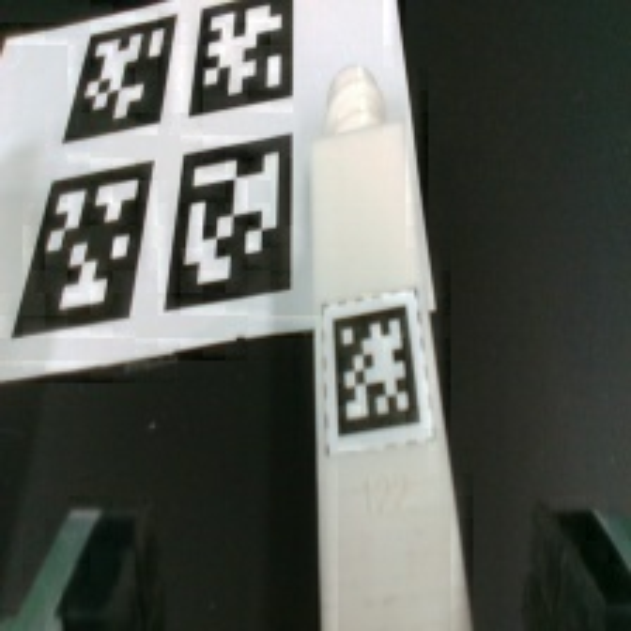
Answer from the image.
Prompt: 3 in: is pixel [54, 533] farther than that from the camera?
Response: Yes

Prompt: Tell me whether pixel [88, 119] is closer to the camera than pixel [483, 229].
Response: No

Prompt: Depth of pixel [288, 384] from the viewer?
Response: 5.8 in

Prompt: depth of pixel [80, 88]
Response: 8.7 in

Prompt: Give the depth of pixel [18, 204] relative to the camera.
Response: 7.8 in

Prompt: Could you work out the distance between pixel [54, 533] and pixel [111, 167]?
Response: 3.7 in

